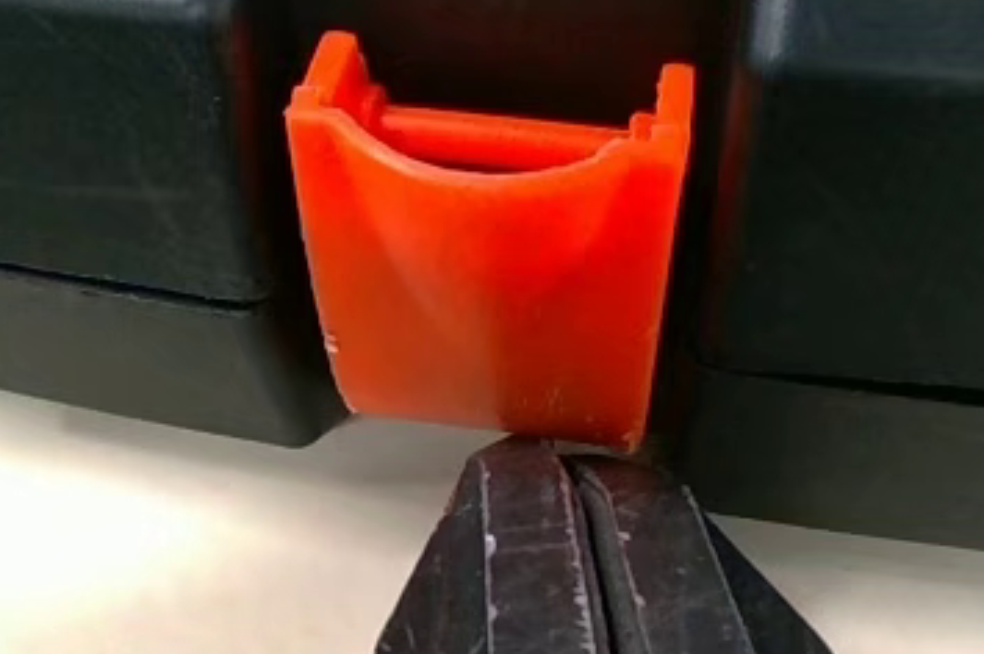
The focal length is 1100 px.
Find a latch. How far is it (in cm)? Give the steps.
Location: (489, 248)
Edge pixels: (301, 225), (671, 259)
Size in pixels = √((671 - 301)² + (259 - 225)²) = 372 px
True size ≈ 2.4 cm
Distance from the camera = focal length · true size / size in pixels = 1100 · 2.4 / 372 = 7.1 cm
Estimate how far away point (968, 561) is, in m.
0.101
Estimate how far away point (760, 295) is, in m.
0.072
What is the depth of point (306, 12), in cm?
7.0
